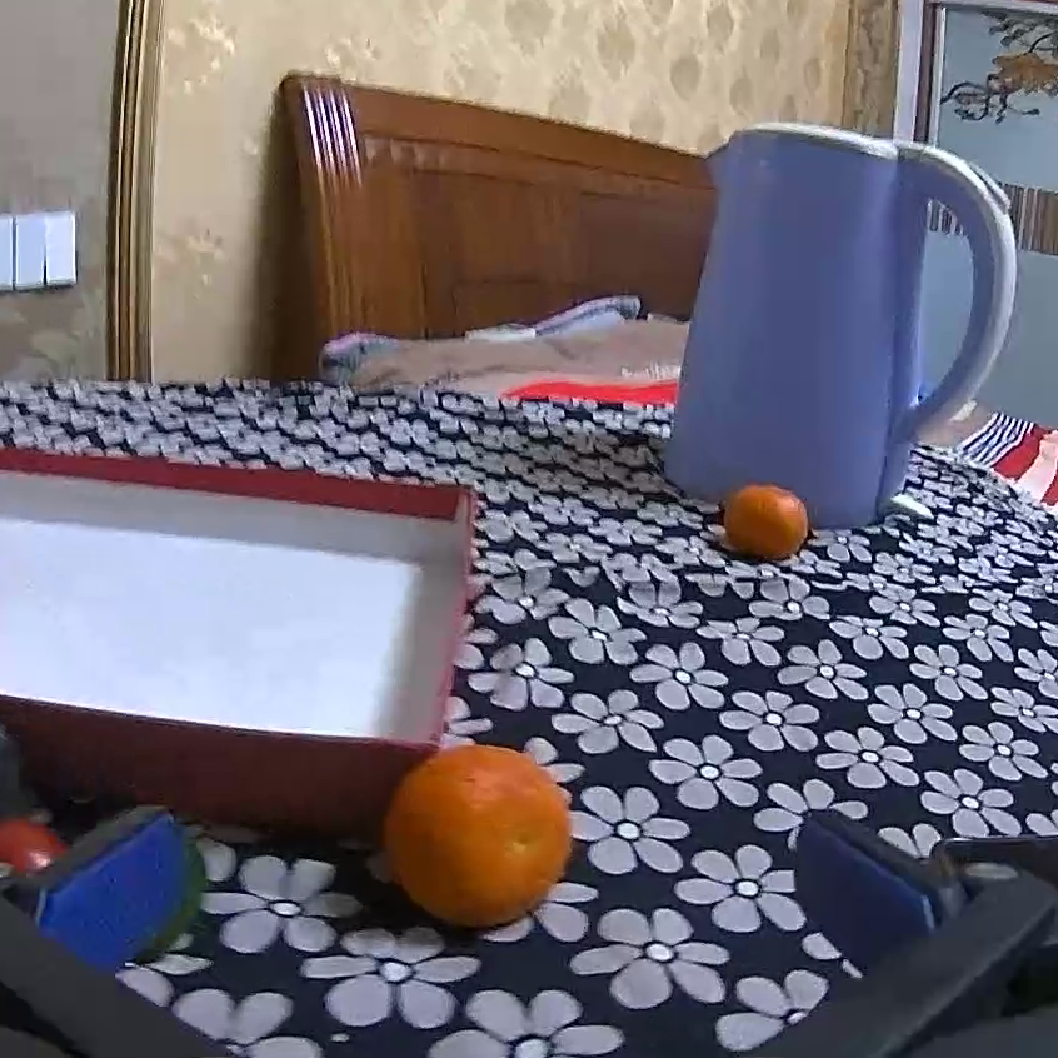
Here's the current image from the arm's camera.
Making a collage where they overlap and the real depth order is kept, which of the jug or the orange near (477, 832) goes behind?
the jug
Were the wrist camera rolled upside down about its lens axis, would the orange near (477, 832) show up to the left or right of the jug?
right
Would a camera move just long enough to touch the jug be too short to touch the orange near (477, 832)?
no
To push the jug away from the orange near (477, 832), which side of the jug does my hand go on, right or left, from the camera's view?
left
